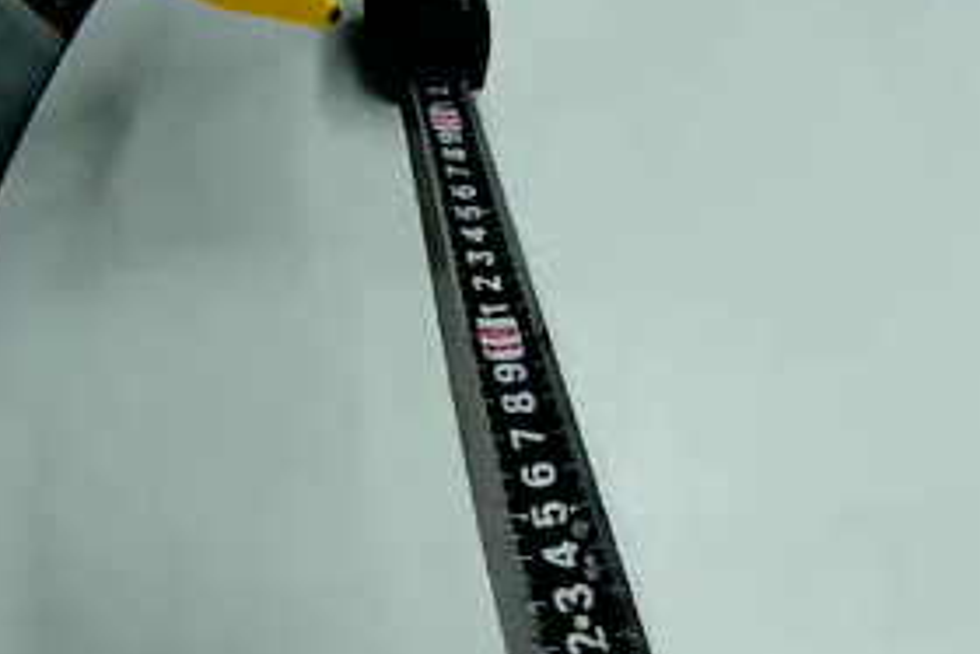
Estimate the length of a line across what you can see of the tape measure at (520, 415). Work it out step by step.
Real size ≈ 2.6 cm
Edges: (467, 433), (570, 399)
Apparent size = sqrt((570 - 467)^2 + (433 - 399)^2) = 108 px
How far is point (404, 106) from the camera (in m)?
0.26
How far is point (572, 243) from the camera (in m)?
0.22
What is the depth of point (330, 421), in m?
0.18
